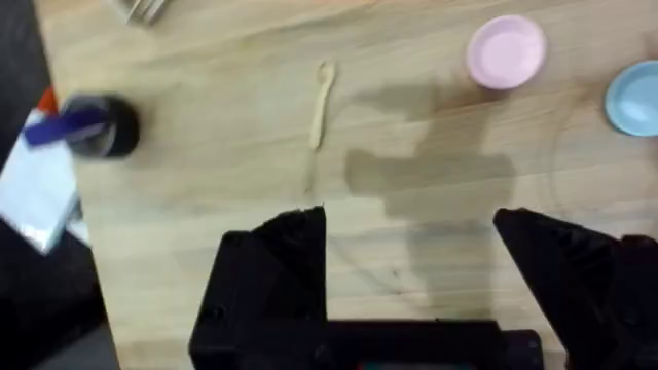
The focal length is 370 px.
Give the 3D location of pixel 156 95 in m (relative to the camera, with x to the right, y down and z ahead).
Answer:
(-0.241, -0.133, 0.533)

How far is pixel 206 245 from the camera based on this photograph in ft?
1.80

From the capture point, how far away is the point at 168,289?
1.889 ft

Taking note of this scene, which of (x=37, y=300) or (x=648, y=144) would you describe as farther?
(x=37, y=300)

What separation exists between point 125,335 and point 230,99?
1.379ft

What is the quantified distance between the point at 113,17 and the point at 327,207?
0.41 meters

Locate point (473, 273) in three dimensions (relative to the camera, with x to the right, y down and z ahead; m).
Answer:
(0.187, 0.108, 0.475)

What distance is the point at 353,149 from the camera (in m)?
0.48

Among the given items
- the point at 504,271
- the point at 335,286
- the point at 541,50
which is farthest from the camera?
the point at 335,286

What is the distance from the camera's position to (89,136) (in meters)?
0.50

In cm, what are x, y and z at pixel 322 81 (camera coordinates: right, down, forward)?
(-0.5, -13.7, 48.0)

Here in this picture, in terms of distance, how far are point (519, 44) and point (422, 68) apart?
0.11 meters

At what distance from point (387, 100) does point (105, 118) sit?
37.0cm

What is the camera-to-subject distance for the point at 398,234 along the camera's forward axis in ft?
1.60

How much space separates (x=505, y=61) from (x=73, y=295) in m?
1.92

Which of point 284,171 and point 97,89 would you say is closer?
point 284,171

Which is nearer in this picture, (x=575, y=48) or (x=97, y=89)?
(x=575, y=48)

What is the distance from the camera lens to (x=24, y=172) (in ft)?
2.27

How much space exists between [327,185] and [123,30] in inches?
14.32

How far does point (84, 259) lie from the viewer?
1628 mm

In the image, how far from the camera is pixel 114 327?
60.9 cm

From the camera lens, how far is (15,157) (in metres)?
0.69

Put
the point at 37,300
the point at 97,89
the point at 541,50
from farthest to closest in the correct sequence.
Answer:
the point at 37,300 > the point at 97,89 > the point at 541,50
